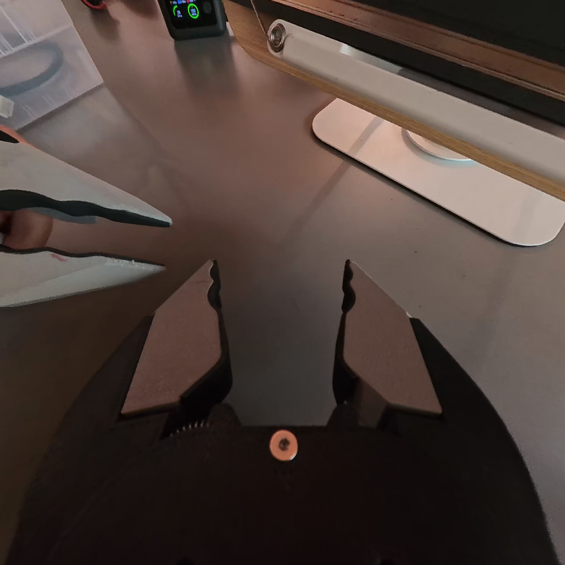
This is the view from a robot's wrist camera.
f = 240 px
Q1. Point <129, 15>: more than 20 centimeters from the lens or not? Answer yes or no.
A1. Yes.

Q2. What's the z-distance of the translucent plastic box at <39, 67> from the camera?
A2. ~24.1 centimeters.

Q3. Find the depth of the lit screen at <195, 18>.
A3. ~29.7 centimeters.

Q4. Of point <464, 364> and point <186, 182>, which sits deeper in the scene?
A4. Point <186, 182>.

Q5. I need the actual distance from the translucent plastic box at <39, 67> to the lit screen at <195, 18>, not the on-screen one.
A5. ~18.7 centimeters.

